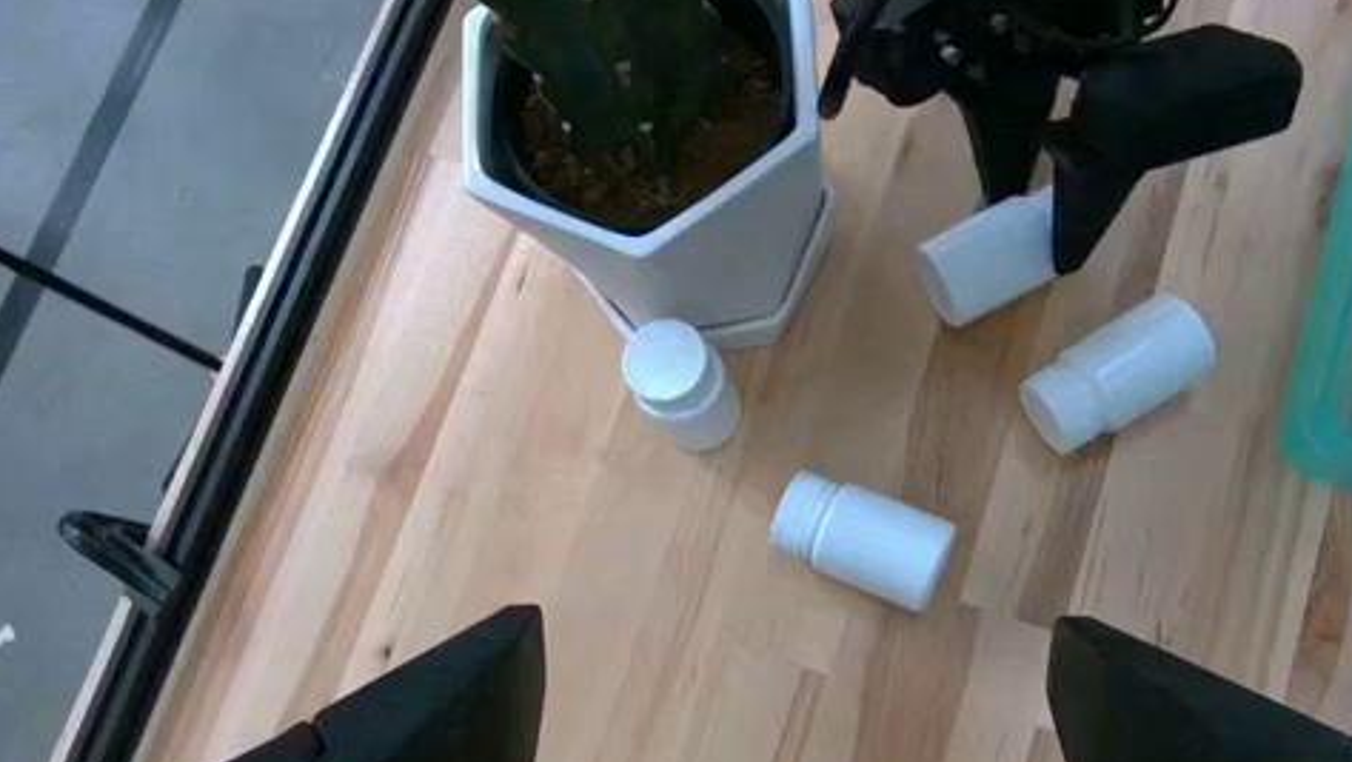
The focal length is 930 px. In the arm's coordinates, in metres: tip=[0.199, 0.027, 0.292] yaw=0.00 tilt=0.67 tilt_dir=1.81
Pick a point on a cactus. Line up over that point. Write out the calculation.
Cactus: pixel (608, 44)
Where the gripper would land: (885, 750)
Offset right in the picture ≈ -0.068 m
Offset up in the picture ≈ 0.201 m
Picture right, in the arm's axes = (cos(yaw), sin(yaw)) = (cos(0.00), sin(0.00)) = (1.000, 0.000)
Picture up, in the arm's axes = (-sin(yaw), cos(yaw)) = (0.000, 1.000)
Move = offset right × picture right + offset up × picture up = -0.068 × (1.000, 0.000) + 0.201 × (0.000, 1.000) = (-0.068, 0.201) m
Target = tip + move = (0.199, 0.027) + (-0.068, 0.201) = (0.131, 0.228) m
Length of the move = √((-0.068)² + 0.201²) = 0.212 m
Lined up before moving (within 0.02 m)? 0.212 ≥ 0.02, so no
